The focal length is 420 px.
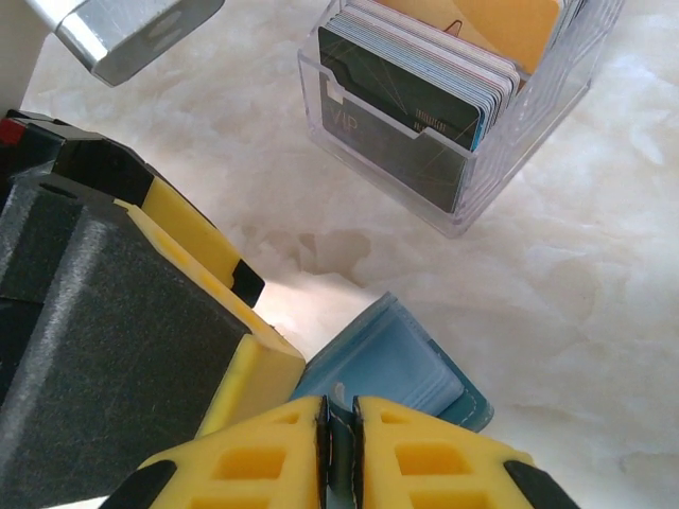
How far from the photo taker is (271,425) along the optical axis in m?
0.07

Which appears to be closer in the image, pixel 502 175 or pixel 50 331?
pixel 50 331

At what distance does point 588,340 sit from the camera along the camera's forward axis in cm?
16.1

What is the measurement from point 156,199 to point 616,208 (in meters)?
0.18

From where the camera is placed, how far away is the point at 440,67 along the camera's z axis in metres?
0.15

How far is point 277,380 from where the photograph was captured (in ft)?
0.33

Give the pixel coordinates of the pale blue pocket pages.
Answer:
(387, 366)

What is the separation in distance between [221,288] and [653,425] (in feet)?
0.51

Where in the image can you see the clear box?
(467, 212)

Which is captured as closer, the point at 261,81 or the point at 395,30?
the point at 395,30

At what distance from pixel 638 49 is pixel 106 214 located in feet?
0.75

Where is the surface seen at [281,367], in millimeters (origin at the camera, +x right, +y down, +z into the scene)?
(-14, 26, 99)

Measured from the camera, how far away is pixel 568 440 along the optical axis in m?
0.15

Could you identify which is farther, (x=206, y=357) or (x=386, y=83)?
(x=386, y=83)

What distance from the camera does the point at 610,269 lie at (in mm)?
166

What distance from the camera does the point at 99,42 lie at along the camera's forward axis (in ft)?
0.28

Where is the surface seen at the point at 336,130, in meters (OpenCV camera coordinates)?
(-0.001, -0.066, 0.214)

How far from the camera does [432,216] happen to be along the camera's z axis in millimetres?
195

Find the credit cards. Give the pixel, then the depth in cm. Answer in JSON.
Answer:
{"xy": [424, 118], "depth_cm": 16.2}

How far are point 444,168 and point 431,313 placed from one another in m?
0.06
